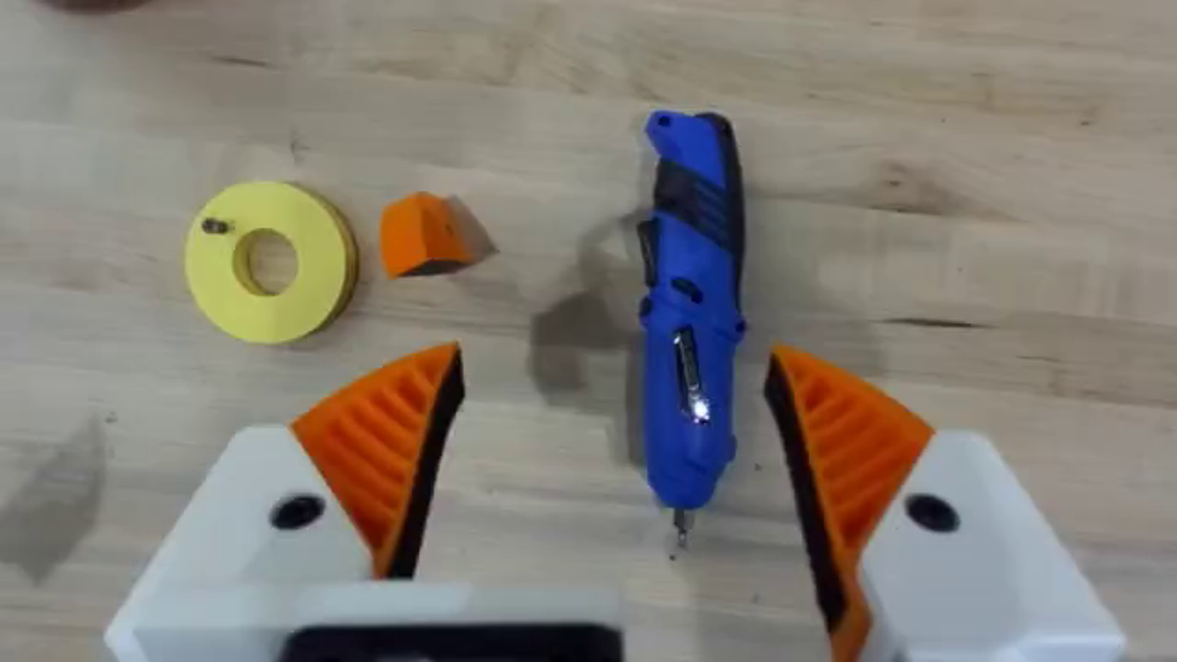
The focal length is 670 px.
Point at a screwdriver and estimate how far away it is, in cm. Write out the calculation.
Position in the image: (690, 302)
Endpoints: (691, 114), (691, 510)
Apparent size = 510 - 114 = 396 px
Physical size ≈ 20.4 cm
Depth = focal length × physical size / apparent size = 670 × 20.4 / 396 = 34.5 cm
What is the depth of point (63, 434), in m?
0.40
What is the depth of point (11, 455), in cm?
39.9
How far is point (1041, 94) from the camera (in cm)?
36.4
